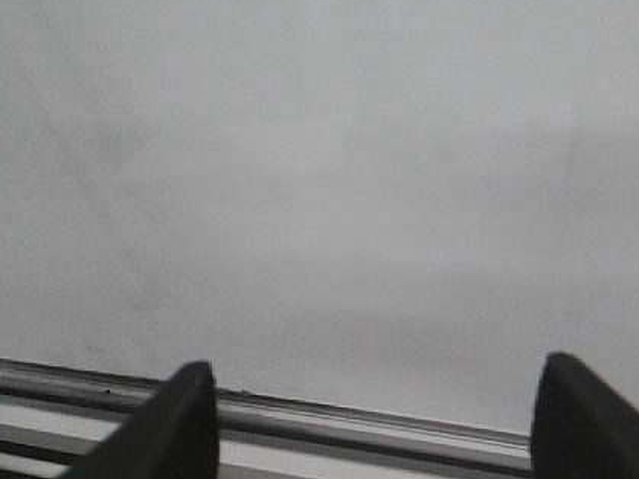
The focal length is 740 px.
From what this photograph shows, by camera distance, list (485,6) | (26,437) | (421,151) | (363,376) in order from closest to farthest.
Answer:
(485,6), (421,151), (363,376), (26,437)

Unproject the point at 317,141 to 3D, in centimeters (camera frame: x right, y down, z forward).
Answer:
(-0.1, -3.5, 26.7)

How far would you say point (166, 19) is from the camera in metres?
0.258

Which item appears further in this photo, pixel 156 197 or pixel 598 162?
pixel 156 197

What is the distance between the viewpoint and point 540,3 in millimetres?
204

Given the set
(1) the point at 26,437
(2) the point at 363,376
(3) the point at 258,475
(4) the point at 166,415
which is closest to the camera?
(4) the point at 166,415

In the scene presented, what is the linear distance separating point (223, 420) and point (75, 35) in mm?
205

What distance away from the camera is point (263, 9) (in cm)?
24.3

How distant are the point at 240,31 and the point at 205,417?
6.88 inches

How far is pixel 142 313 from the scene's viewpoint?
367 mm

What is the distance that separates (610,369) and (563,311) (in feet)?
0.109

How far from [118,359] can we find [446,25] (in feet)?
0.845

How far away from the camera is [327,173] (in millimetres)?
274

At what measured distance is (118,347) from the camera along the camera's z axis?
391 millimetres

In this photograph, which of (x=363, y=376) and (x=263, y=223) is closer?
(x=263, y=223)

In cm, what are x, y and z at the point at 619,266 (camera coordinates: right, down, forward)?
(10.3, 0.9, 24.9)

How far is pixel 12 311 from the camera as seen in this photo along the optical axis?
0.402 m

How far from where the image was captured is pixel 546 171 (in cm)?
23.7

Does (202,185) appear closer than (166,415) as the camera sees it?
No

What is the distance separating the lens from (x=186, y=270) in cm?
33.6

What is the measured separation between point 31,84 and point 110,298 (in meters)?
0.112

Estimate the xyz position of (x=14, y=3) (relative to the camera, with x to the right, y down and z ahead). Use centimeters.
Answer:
(-10.9, -8.5, 27.7)

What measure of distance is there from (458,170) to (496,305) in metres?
0.063
